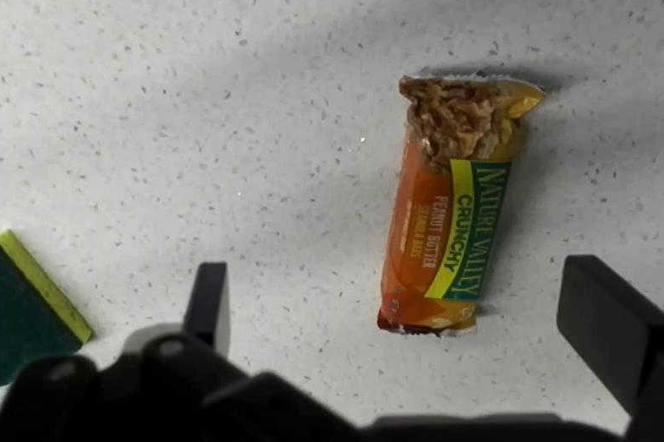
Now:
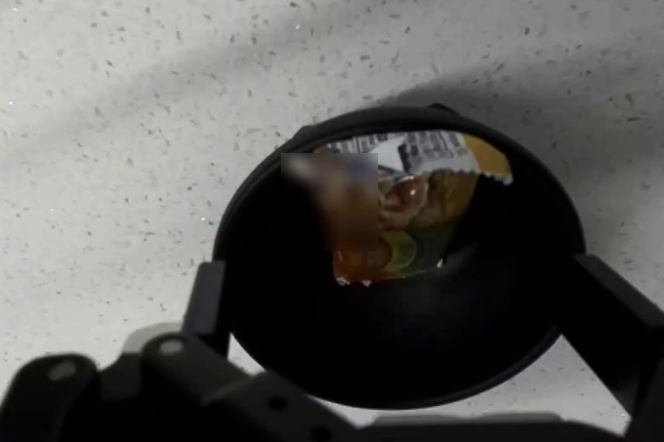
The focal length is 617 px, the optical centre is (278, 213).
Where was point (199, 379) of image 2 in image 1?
on the gripper
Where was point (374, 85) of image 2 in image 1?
out of view
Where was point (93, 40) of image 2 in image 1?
hidden
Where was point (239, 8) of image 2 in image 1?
hidden
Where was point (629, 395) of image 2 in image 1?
on the gripper
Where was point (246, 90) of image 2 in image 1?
out of view
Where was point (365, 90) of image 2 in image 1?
out of view
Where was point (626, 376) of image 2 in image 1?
on the gripper
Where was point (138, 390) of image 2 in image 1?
on the gripper
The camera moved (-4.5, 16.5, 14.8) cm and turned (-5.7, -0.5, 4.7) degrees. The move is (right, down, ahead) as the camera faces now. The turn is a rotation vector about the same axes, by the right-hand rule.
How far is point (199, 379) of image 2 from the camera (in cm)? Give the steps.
Match in image 1: it moves with the camera, so can't triangulate
Depth by eye ≈ 10.2 cm
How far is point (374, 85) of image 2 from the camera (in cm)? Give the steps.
Match in image 1: out of view, so can't triangulate
Depth by eye ≈ 23.4 cm
